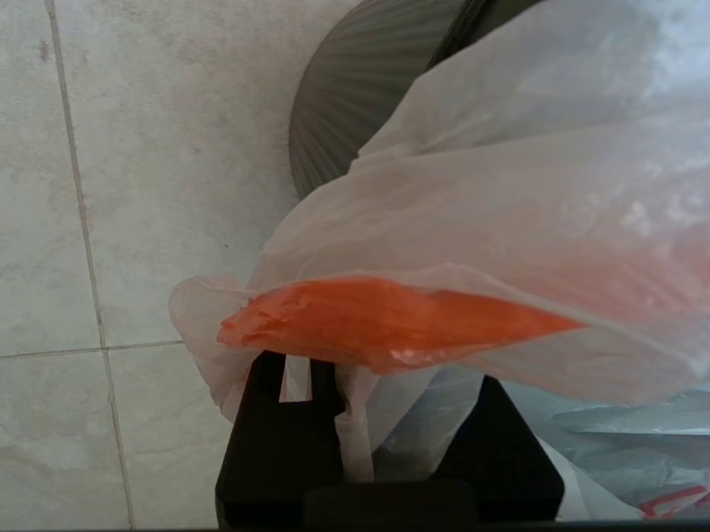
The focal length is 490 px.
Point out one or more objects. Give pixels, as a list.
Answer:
- new bag (502, 215)

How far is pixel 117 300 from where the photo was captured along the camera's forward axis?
32.2 cm

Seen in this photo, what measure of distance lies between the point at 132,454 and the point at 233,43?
0.312 metres

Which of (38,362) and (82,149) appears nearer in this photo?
(82,149)

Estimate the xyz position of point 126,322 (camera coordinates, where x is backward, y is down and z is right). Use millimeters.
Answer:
(-330, 39, -161)

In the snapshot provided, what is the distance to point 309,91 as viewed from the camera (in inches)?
11.54

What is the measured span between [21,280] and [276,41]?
223 mm

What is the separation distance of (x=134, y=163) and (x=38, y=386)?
0.581ft

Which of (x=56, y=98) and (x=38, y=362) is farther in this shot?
(x=38, y=362)

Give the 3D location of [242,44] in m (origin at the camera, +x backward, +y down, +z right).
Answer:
(-0.292, -0.134, -0.068)

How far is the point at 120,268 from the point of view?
1.036ft

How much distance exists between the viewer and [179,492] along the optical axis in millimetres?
397

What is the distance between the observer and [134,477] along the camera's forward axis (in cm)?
37.9

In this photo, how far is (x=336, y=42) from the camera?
0.281 metres

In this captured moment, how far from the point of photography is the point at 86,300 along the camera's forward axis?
316mm

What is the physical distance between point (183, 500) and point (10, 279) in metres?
0.231

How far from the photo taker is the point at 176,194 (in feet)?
1.019

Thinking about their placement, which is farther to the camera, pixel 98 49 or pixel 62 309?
pixel 62 309
